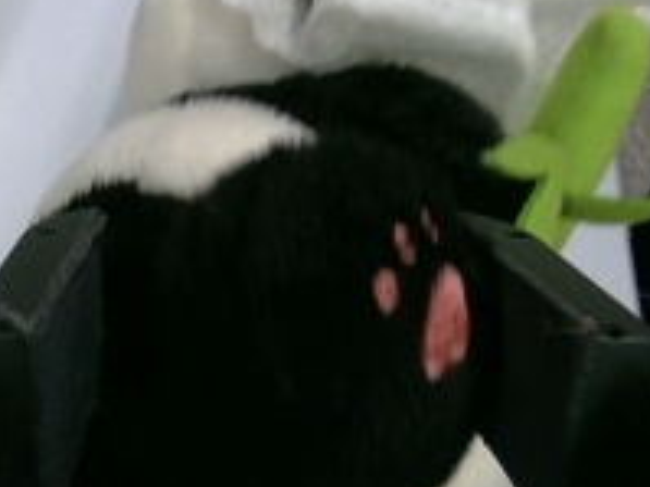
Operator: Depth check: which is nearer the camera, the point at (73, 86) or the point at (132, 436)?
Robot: the point at (132, 436)
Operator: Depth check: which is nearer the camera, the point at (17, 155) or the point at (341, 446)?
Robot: the point at (341, 446)
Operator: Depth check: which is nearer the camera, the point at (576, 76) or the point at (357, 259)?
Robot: the point at (357, 259)
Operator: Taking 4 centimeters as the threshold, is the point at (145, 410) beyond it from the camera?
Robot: yes
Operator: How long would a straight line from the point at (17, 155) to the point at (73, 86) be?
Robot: 4.1 centimeters
